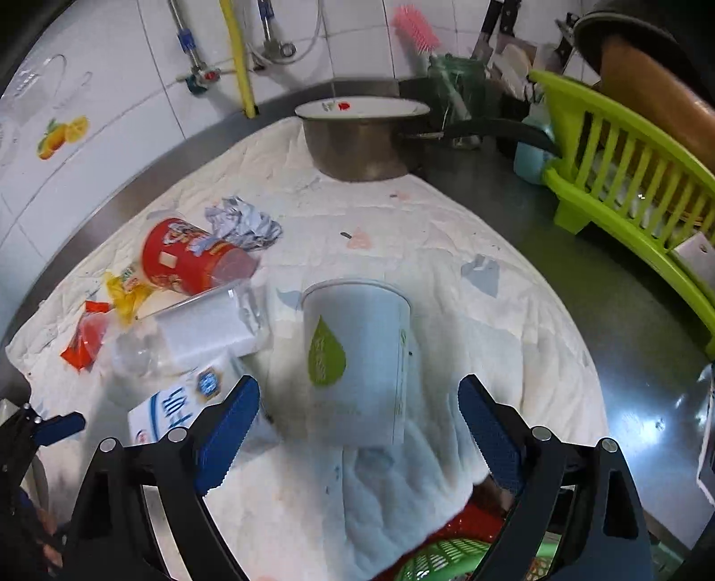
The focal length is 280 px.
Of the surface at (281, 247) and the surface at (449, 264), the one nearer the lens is the surface at (449, 264).
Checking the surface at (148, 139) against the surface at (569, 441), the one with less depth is the surface at (569, 441).
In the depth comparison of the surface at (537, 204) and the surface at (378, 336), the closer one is the surface at (378, 336).
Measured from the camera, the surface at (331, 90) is 0.427 meters away.
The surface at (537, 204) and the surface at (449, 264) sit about 0.192 meters from each other.
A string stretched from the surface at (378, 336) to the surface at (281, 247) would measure 0.188 meters.
